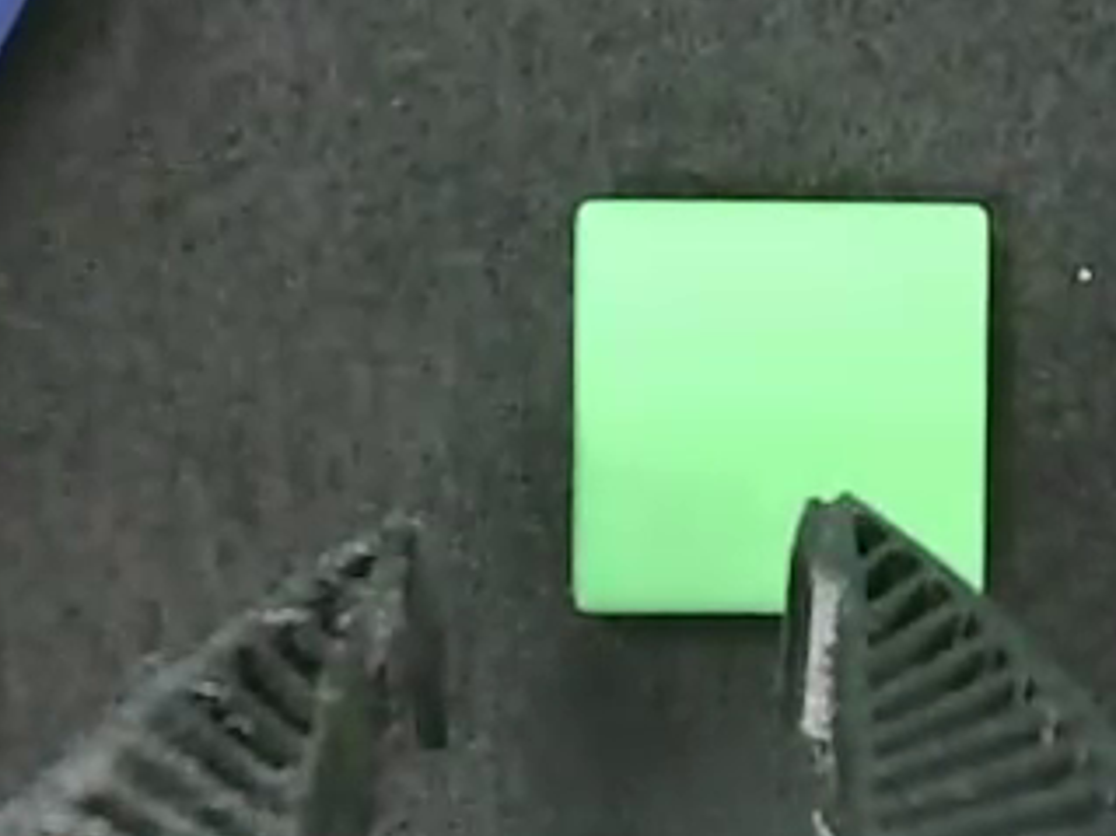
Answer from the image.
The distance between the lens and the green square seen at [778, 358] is 13.6 centimeters.
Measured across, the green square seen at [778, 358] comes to 3.5 centimeters.
